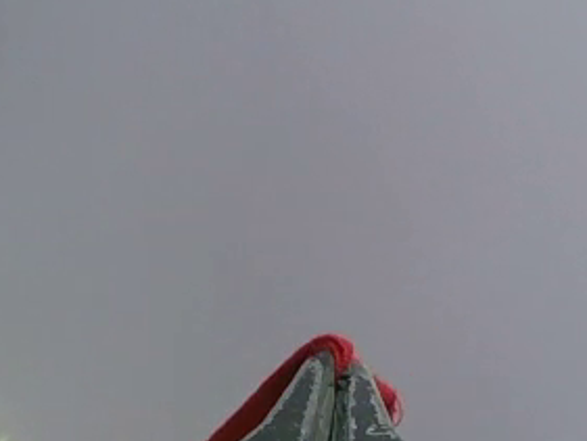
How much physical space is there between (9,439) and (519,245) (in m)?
0.534

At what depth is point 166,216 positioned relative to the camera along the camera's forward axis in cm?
72.1

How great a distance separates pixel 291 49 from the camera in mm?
655

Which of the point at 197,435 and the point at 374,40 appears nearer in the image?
the point at 374,40

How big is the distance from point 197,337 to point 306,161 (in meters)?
0.207

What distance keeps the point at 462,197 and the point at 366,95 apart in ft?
0.432

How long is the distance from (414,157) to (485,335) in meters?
0.215

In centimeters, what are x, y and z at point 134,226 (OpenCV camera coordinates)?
(-13.5, 0.6, 72.4)

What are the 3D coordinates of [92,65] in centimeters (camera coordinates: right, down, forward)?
(-15.2, -11.8, 65.5)

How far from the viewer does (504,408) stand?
0.854 m

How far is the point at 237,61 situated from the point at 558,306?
393 mm

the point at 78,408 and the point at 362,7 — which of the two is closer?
the point at 362,7

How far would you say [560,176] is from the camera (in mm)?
716

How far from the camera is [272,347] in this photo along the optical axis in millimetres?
795

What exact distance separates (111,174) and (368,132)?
21.6 cm

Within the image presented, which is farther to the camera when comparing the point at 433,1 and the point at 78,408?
the point at 78,408

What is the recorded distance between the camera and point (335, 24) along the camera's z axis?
645 millimetres

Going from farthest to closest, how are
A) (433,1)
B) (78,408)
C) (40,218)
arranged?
(78,408), (40,218), (433,1)

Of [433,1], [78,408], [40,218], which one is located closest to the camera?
[433,1]

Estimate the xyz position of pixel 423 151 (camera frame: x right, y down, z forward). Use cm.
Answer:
(11.2, -5.9, 70.1)

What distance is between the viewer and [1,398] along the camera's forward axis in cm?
80.1

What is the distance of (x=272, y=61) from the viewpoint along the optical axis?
2.161 feet

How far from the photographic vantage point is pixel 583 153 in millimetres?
706
